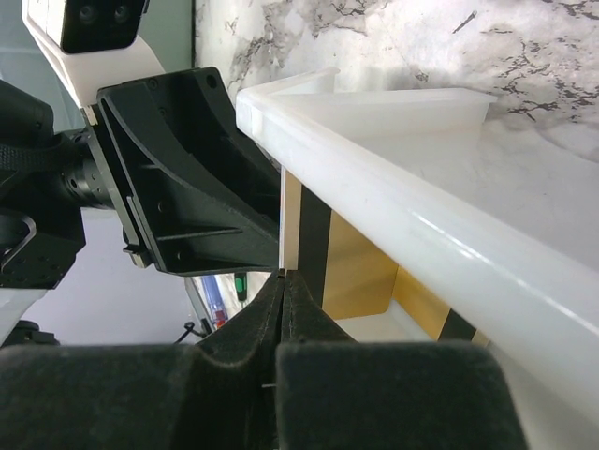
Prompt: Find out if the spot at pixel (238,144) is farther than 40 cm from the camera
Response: no

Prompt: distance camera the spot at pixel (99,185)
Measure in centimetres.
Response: Its depth is about 21.7 cm.

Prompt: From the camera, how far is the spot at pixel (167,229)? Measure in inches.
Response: Estimated at 7.8 in.

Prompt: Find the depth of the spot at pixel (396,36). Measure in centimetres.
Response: Around 14.6 cm.

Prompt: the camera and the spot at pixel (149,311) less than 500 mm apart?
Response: no

